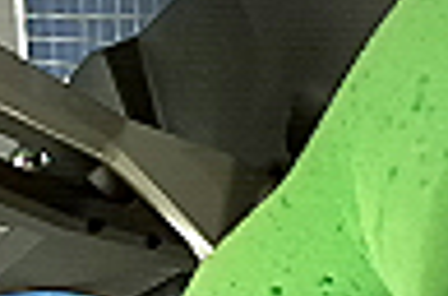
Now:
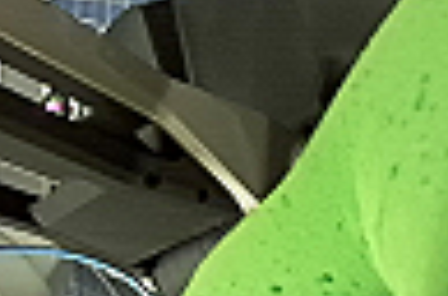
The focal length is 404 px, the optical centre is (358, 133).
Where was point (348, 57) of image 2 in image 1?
[314, 94]
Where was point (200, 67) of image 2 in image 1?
[169, 112]
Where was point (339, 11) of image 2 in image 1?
[301, 46]
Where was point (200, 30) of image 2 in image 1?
[167, 71]
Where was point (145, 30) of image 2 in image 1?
[109, 74]
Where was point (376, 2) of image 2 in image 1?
[338, 34]
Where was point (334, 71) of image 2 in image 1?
[301, 110]
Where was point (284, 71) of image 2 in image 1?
[252, 110]
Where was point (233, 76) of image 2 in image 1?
[202, 117]
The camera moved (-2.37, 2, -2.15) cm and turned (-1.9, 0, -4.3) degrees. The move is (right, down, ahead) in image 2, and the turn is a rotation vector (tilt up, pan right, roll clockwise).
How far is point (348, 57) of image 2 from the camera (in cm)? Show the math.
Same point in image 1: (314, 94)
Lens distortion: small
With the camera's turn undone = (314, 94) rotated by (1.9, 0, 4.3) degrees = (317, 77)
Parallax in x = 317 − 348 = -31 px
Pixels from centre = 317 − 358 = -41 px
Depth = (focal length × move right − pixels from centre × move ahead) / parallax = (404 × (-2.37) − (-41) × (-2.15)) / (-31) = (-957.48 − 88.15) / (-31) = -1045.63 / (-31) = 33.7 cm
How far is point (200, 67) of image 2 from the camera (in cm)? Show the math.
Same point in image 1: (169, 112)
Lens distortion: small
With the camera's turn undone = (169, 112) rotated by (1.9, 0, 4.3) degrees = (171, 84)
Parallax in x = 171 − 200 = -29 px
Pixels from centre = 171 − 358 = -187 px
Depth = (focal length × move right − pixels from centre × move ahead) / parallax = (404 × (-2.37) − (-187) × (-2.15)) / (-29) = (-957.48 − 402.05) / (-29) = -1359.53 / (-29) = 46.9 cm
